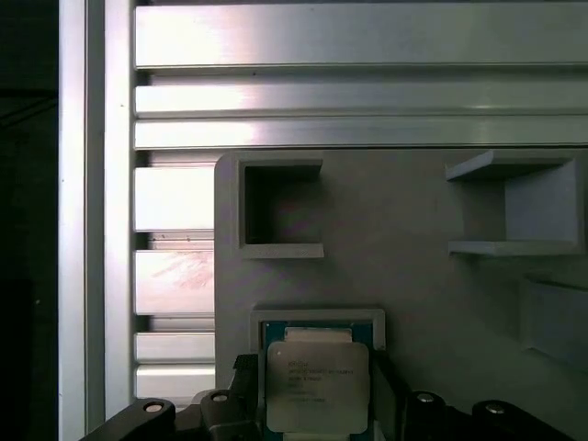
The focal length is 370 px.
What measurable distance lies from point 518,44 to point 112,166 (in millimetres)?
207

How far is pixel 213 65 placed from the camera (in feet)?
0.579

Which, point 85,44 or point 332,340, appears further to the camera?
point 85,44

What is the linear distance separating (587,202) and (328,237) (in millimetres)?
101

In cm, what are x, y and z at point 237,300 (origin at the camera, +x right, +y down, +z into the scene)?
(-2.5, 3.5, 16.7)

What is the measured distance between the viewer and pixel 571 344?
0.141 m

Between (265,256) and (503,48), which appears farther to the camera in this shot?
(503,48)

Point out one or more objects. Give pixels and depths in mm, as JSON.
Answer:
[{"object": "cpu", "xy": [318, 386], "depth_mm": 149}]

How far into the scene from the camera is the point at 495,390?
6.55 inches

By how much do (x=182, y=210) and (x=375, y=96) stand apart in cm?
10.9

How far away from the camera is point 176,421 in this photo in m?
0.103

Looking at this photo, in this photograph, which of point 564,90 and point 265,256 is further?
point 564,90

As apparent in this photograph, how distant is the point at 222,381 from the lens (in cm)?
16.6

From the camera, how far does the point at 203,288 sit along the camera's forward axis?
175 mm

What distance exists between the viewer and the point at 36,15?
104.1 cm

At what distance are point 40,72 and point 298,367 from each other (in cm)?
124.6

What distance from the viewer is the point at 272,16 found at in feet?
0.581

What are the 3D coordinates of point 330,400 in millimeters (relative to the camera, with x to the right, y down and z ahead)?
(16, 72, 149)
